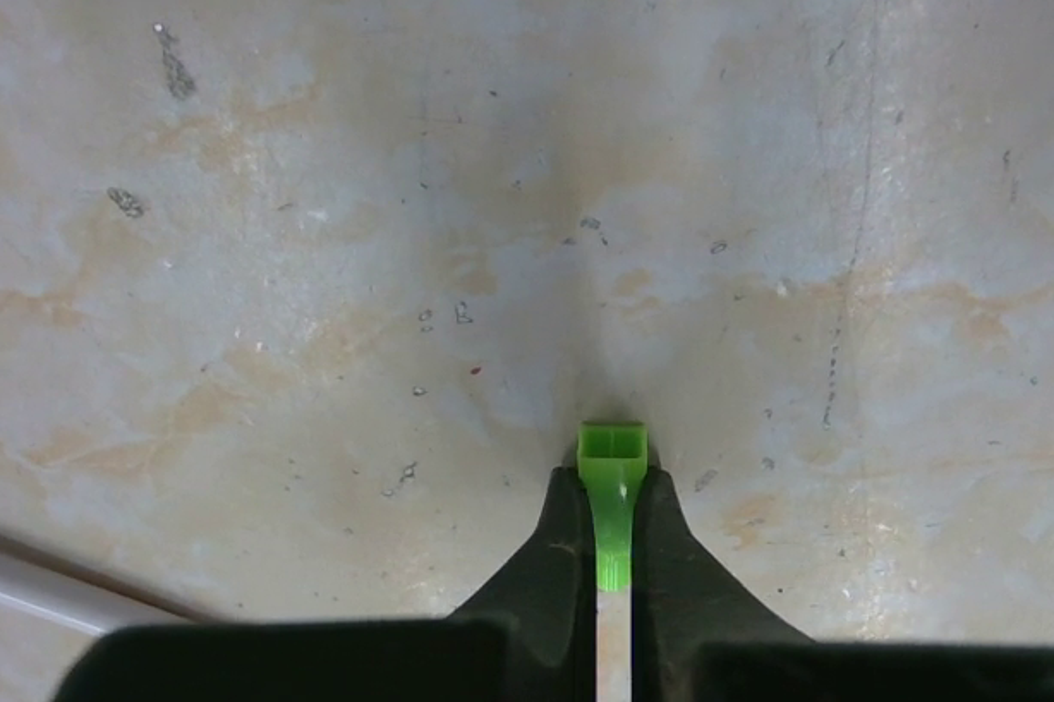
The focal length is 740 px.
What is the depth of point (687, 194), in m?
0.12
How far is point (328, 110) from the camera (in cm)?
11.6
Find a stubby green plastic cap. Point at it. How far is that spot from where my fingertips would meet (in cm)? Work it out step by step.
Where the fingertips would meet: at (620, 489), depth ≈ 14.9 cm
Stubby green plastic cap: at (610, 443), depth ≈ 14.4 cm
Ahead = object depth - fingertip depth = 14.4 - 14.9 = -0.5 cm
Right of the fingertips ≈ -0.2 cm
Down from the fingertips ≈ -0.9 cm
Straight-line distance = sqrt(ahead^2 + right^2 + down^2) = sqrt((-0.5)^2 + (-0.2)^2 + (-0.9)^2) = 1.0 cm
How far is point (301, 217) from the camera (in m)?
0.12
